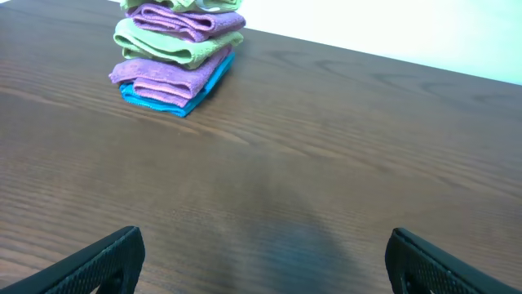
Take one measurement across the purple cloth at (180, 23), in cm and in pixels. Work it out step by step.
True size: about 14.0 cm
Edges: (132, 18), (238, 29)
Apparent size = sqrt((238 - 132)^2 + (29 - 18)^2) = 107 px
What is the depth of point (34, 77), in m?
0.356
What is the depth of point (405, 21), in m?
0.540
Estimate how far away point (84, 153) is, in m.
0.280
